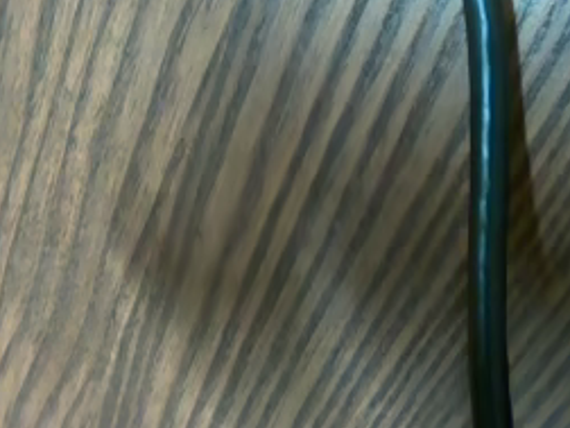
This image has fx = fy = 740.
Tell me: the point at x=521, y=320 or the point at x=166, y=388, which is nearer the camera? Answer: point at x=521, y=320
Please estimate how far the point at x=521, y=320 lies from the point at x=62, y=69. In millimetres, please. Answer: 82
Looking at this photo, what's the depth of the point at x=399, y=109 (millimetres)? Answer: 97
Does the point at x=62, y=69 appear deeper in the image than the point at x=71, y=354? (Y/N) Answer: N
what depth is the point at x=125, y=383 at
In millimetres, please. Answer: 150
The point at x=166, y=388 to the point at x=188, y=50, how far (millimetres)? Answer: 68
